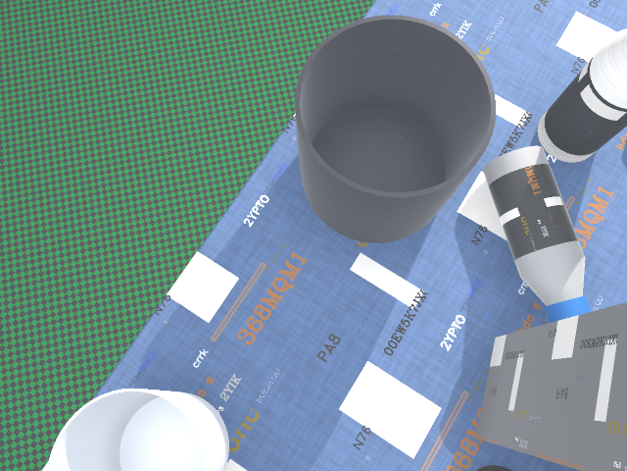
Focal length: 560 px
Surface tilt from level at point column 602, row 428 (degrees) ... 90
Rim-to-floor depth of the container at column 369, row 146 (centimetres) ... 11.5
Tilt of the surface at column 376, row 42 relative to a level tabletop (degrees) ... 90
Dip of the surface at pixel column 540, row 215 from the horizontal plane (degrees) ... 14
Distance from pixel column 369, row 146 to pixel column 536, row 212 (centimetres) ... 14.1
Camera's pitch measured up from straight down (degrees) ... 15
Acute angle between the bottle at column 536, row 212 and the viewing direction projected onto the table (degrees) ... 15
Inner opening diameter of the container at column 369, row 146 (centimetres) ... 11.9
